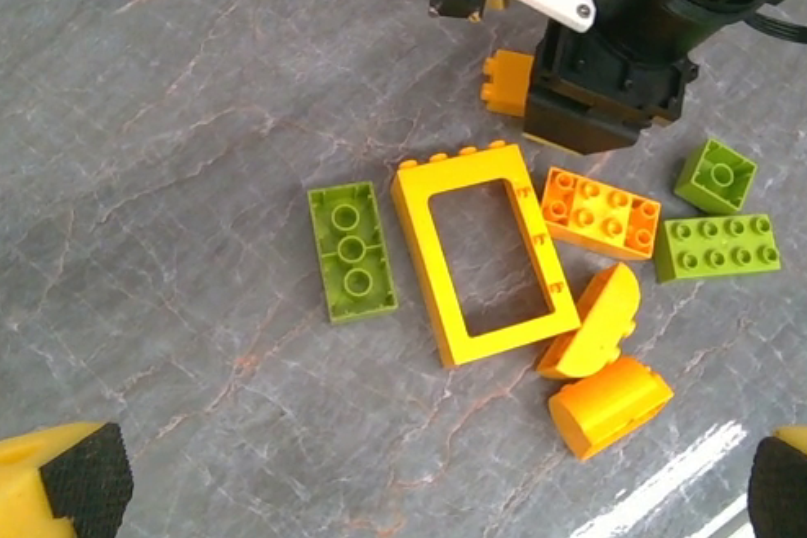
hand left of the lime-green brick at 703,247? yes
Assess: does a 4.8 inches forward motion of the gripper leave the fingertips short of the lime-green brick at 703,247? yes
